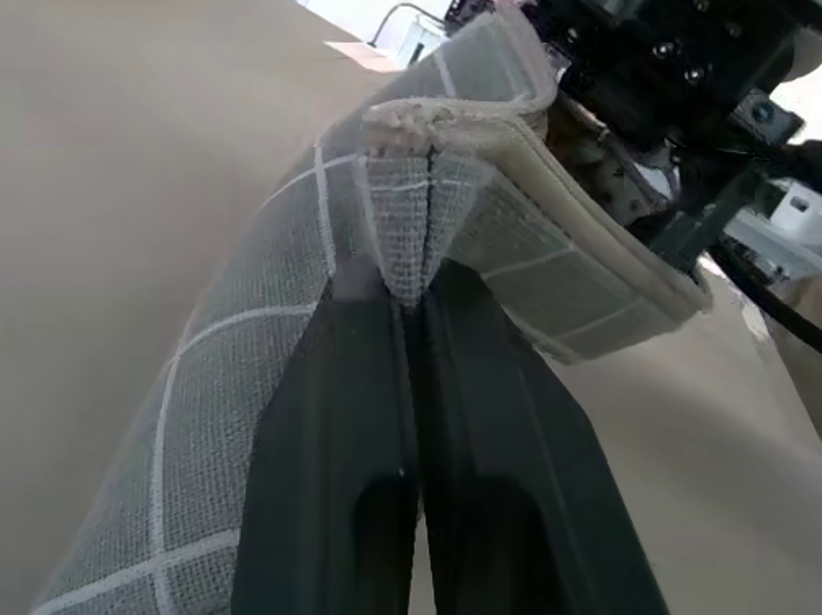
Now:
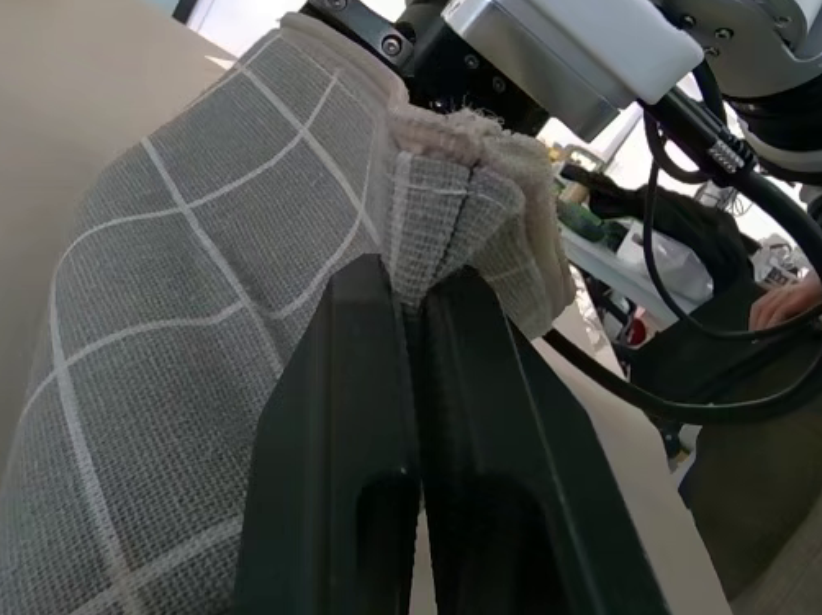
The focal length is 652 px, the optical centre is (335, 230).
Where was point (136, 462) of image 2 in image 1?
moved
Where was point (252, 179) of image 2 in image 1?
hidden
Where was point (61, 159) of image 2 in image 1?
[193, 207]
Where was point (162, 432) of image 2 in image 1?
moved
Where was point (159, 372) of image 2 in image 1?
moved
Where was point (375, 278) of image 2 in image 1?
on the gripper
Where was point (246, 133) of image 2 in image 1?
hidden
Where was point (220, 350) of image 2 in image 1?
hidden
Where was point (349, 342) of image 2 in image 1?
on the gripper
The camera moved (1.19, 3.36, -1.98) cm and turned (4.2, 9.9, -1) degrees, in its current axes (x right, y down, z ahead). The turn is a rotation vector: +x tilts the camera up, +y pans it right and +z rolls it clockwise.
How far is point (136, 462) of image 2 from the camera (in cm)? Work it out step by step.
In image 1: it moved, so can't triangulate
Estimated depth ≈ 9.0 cm
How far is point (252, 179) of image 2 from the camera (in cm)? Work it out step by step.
In image 1: hidden, so can't triangulate
Estimated depth ≈ 14.4 cm
